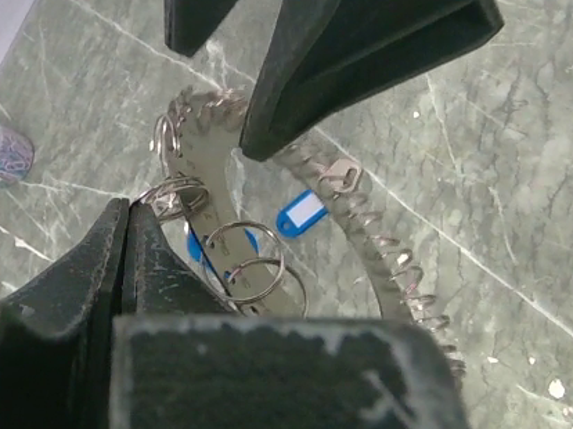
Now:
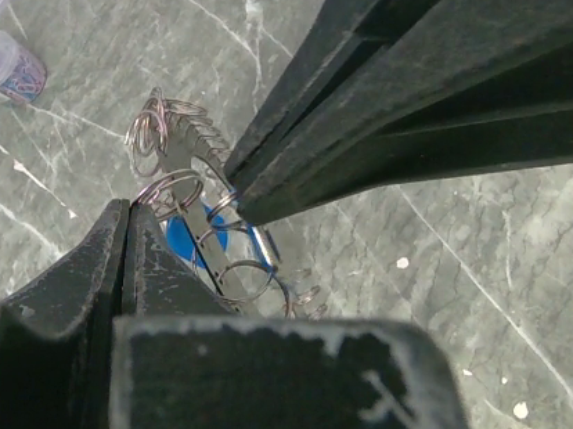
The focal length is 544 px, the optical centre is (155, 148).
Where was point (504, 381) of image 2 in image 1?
[532, 361]
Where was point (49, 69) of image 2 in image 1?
[35, 144]
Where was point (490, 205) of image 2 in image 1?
[476, 184]
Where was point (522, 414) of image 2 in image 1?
[559, 393]
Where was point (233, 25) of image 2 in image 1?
[198, 67]
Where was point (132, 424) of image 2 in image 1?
on the gripper
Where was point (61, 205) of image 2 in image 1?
hidden
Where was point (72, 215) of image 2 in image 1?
hidden
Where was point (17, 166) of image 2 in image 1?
[18, 243]
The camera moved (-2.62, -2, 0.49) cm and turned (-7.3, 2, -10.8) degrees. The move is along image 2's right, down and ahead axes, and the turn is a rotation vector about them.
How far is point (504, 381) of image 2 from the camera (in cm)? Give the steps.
In image 1: (532, 361)
Lens distortion: too large to triangulate
Depth ≈ 29.6 cm
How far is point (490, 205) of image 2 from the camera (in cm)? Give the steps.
In image 1: (476, 184)
Lens distortion: small
With the camera's turn undone = (476, 184) rotated by (7.3, -2, 10.8) degrees = (443, 171)
Disparity in x = 443 - 490 = -47 px
Pixels from centre = 443 - 155 = 288 px
Depth = (focal length · move right - pixels from centre · move ahead) / disparity = (544 · (-2.62) - 288 · 0.49) / (-47) = (-1425.28 - 141.12) / (-47) = -1566.4 / (-47) = 33.3 cm
